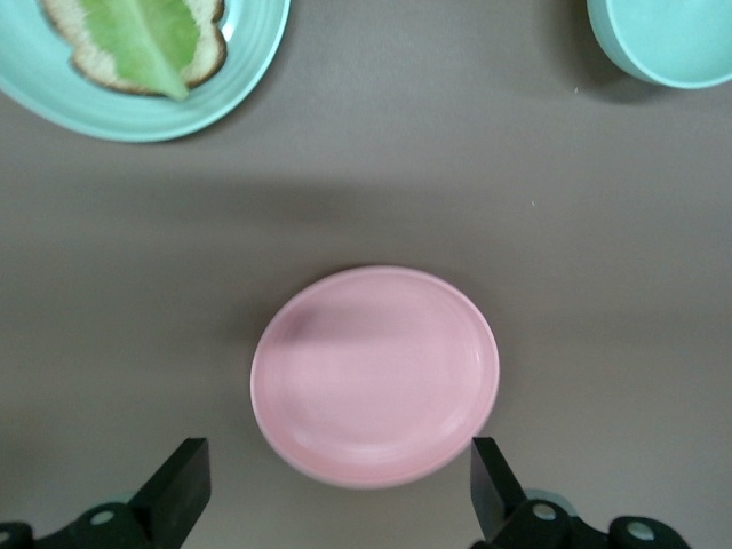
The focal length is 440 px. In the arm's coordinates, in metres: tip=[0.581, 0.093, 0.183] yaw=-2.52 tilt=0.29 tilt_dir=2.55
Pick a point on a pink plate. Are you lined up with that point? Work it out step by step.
Pink plate: pixel (374, 368)
Spot straight below the gripper: (330, 282)
Gap right in the picture ~ 0.032 m
Gap up in the picture ~ -0.084 m
Picture right, in the arm's axes = (cos(yaw), sin(yaw)) = (cos(-2.52), sin(-2.52)) = (-0.813, -0.582)
Picture up, in the arm's axes = (-sin(yaw), cos(yaw)) = (0.582, -0.813)
Move = gap right * picture right + gap up * picture up = 0.032 * (-0.813, -0.582) + (-0.084) * (0.582, -0.813) = (-0.075, 0.050) m
Target = tip + move = (0.581, 0.093) + (-0.075, 0.050) = (0.506, 0.143) m
Length of the move = sqrt((-0.075)**2 + 0.050**2) = 0.090 m
Lined up (within 0.02 m)? 0.090 >= 0.02, so no
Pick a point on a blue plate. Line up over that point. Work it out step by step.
Blue plate: pixel (39, 79)
Spot straight below the gripper: (330, 282)
Gap right in the picture ~ -0.170 m
Gap up in the picture ~ 0.140 m
Picture right, in the arm's axes = (cos(yaw), sin(yaw)) = (cos(-2.52), sin(-2.52)) = (-0.813, -0.582)
Picture up, in the arm's axes = (-sin(yaw), cos(yaw)) = (0.582, -0.813)
Move = gap right * picture right + gap up * picture up = -0.170 * (-0.813, -0.582) + 0.140 * (0.582, -0.813) = (0.220, -0.015) m
Target = tip + move = (0.581, 0.093) + (0.220, -0.015) = (0.801, 0.078) m
Length of the move = sqrt(0.220**2 + (-0.015)**2) = 0.221 m
Lined up before moving (within 0.02 m)? 0.221 >= 0.02, so no
